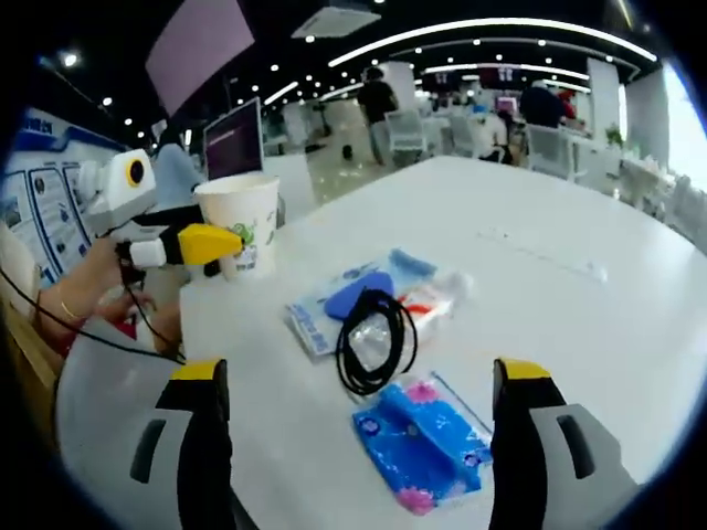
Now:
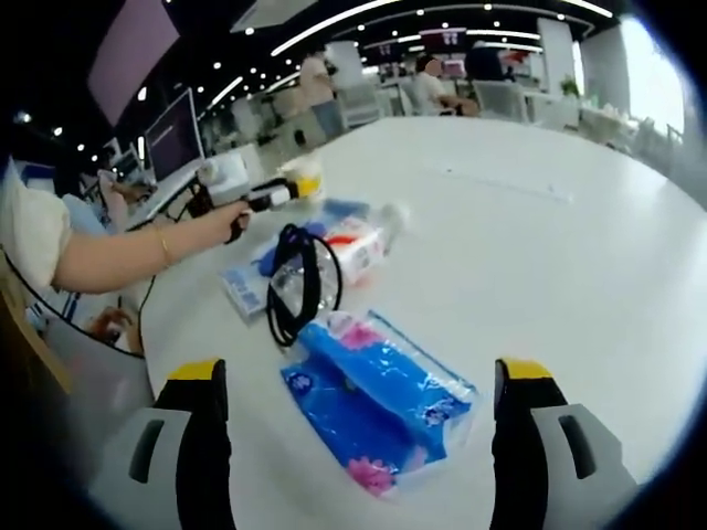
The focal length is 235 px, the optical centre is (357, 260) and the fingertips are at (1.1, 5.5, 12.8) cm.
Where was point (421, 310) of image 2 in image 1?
[473, 376]
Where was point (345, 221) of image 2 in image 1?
[421, 289]
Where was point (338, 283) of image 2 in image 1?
[413, 349]
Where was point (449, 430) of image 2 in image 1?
[482, 470]
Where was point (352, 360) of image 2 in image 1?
[420, 414]
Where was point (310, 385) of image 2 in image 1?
[378, 429]
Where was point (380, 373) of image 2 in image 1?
[438, 425]
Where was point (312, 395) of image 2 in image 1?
[378, 437]
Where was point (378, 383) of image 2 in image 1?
[437, 433]
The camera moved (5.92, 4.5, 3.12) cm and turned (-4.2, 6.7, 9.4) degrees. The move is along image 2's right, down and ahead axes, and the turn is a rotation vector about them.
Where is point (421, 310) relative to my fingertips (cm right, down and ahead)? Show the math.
Match in image 1: (473, 376)
Lens distortion: too large to triangulate
Estimated depth ≈ 20.2 cm
Right of the camera ≈ 5.7 cm
Down from the camera ≈ 4.5 cm
Offset = (right, down, depth) - fingertips = (5.7, 4.5, 20.2) - (1.1, 5.5, 12.8) = (4.6, -1.0, 7.4) cm
Between the fingers? no
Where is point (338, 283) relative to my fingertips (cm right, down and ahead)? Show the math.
Match in image 1: (413, 349)
Lens distortion: too large to triangulate
Estimated depth ≈ 19.9 cm
Right of the camera = (x - centre x) * depth / focal length = (338 - 357) * 19.9 / 235 = -1.6 cm
Down from the camera = (y - centre y) * depth / focal length = (283 - 260) * 19.9 / 235 = 1.9 cm
Offset = (right, down, depth) - fingertips = (-1.6, 1.9, 19.9) - (1.1, 5.5, 12.8) = (-2.7, -3.6, 7.1) cm
Between the fingers? no
